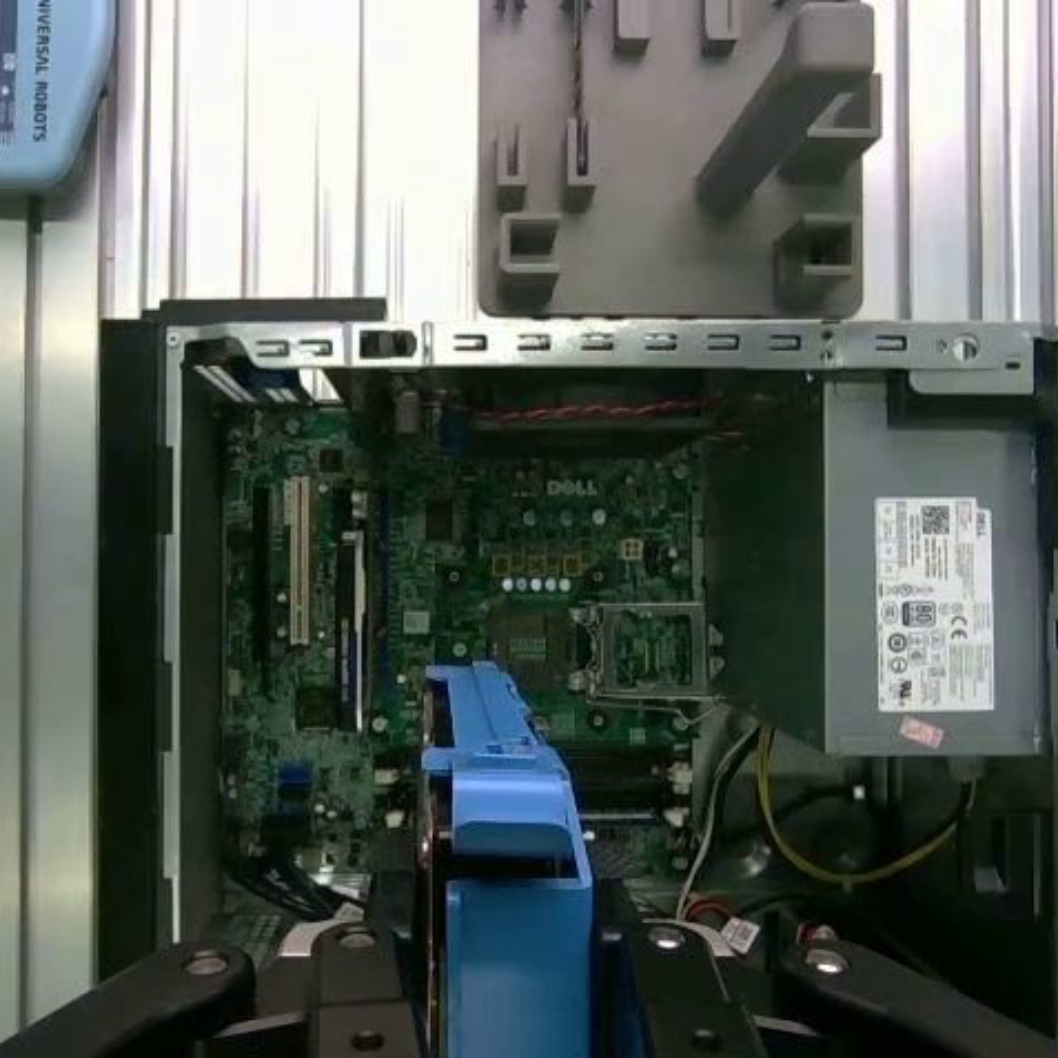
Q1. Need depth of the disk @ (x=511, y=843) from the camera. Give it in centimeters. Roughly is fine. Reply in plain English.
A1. The disk @ (x=511, y=843) lies at roughly 13 centimeters from the camera.

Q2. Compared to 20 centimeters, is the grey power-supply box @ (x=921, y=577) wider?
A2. No

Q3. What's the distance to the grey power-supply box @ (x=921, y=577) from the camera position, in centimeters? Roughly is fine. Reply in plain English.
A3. The estimated depth of the grey power-supply box @ (x=921, y=577) from the camera is 32 centimeters.

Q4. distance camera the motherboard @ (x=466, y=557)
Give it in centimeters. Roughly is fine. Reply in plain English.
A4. The motherboard @ (x=466, y=557) has a depth from the camera of 46 centimeters.

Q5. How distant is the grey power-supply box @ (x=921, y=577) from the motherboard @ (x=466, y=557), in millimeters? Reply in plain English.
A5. The Euclidean distance from the motherboard @ (x=466, y=557) to the grey power-supply box @ (x=921, y=577) measures 214 millimeters.

